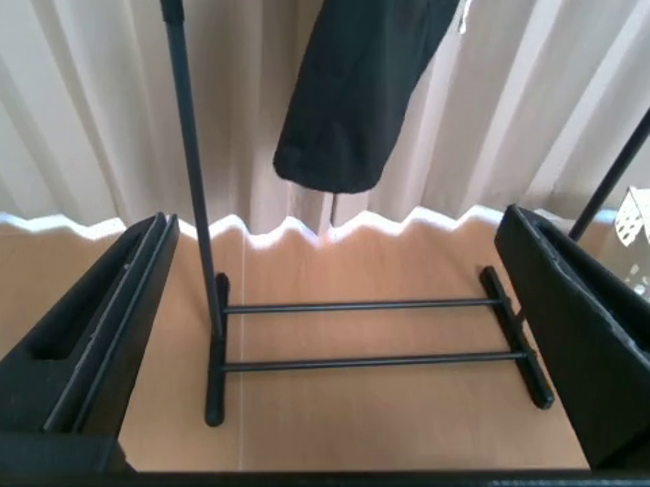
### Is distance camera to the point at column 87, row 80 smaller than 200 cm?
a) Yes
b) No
a

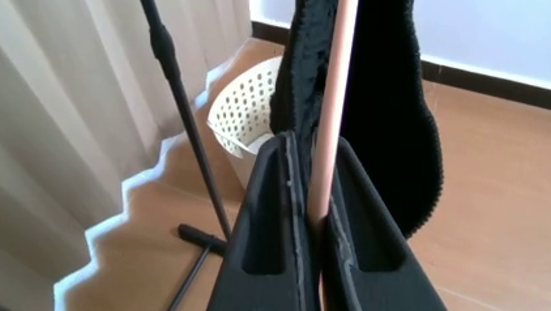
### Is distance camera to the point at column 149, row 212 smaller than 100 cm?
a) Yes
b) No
b

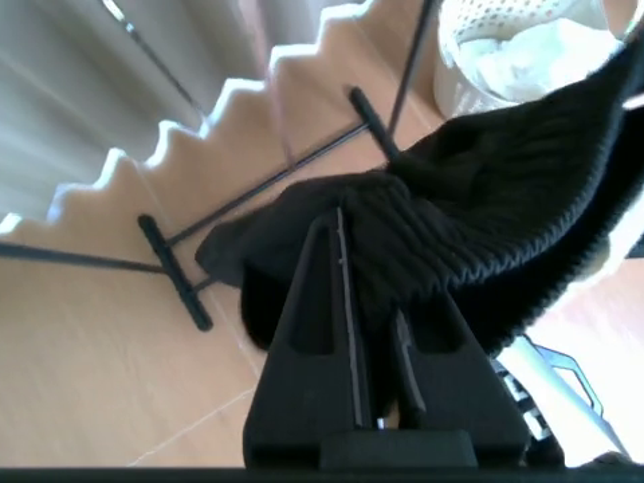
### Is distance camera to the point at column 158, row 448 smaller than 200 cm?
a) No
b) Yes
b

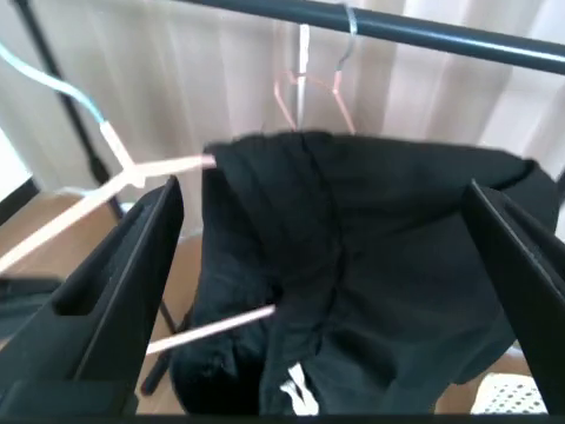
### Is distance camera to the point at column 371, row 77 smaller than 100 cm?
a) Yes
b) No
a

